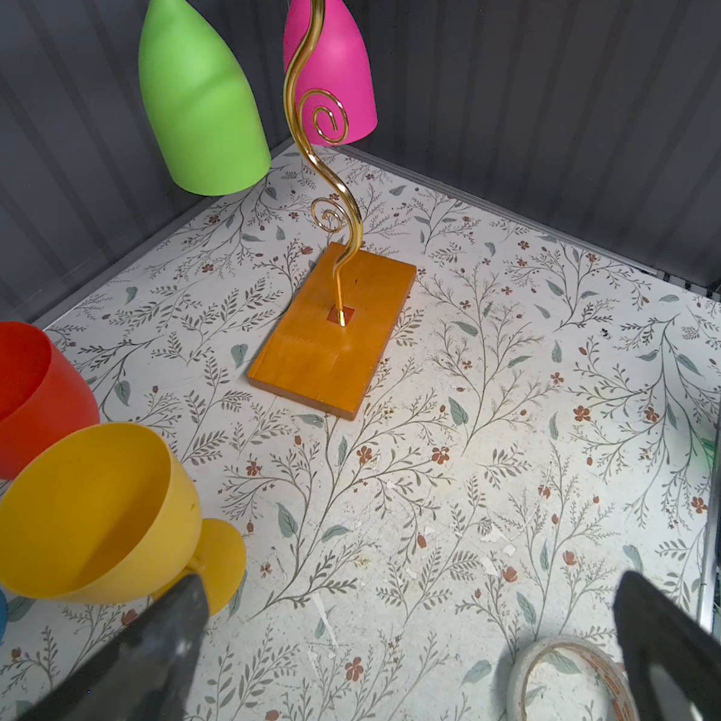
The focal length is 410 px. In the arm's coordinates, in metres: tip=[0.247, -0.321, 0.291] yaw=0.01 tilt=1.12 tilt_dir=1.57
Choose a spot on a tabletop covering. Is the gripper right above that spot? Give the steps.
Tabletop covering: at (447, 525)
Where the gripper would land: (396, 667)
Error right in the picture ≈ 0.045 m
Error up in the picture ≈ 0.100 m
Picture right, in the arm's axes = (cos(yaw), sin(yaw)) = (cos(0.01), sin(0.01)) = (1.000, 0.010)
Picture up, in the arm's axes = (-sin(yaw), cos(yaw)) = (-0.010, 1.000)
Move = error right × picture right + error up × picture up = 0.045 × (1.000, 0.010) + 0.100 × (-0.010, 1.000) = (0.044, 0.100) m
Goal = tip + move = (0.247, -0.321) + (0.044, 0.100) = (0.291, -0.221) m
Distance to move = √(0.044² + 0.100²) = 0.109 m
Lined up (within 0.02 m)? 0.109 ≥ 0.02, so no
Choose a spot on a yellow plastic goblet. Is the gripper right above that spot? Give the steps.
Yellow plastic goblet: at (101, 533)
Where the gripper would land: (396, 667)
Error right in the picture ≈ -0.189 m
Error up in the picture ≈ 0.063 m
Picture right, in the arm's axes = (cos(yaw), sin(yaw)) = (cos(0.01), sin(0.01)) = (1.000, 0.010)
Picture up, in the arm's axes = (-sin(yaw), cos(yaw)) = (-0.010, 1.000)
Move = error right × picture right + error up × picture up = -0.189 × (1.000, 0.010) + 0.063 × (-0.010, 1.000) = (-0.190, 0.061) m
Goal = tip + move = (0.247, -0.321) + (-0.190, 0.061) = (0.057, -0.260) m
Distance to move = √((-0.190)² + 0.061²) = 0.200 m
Lined up (within 0.02 m)? 0.200 ≥ 0.02, so no
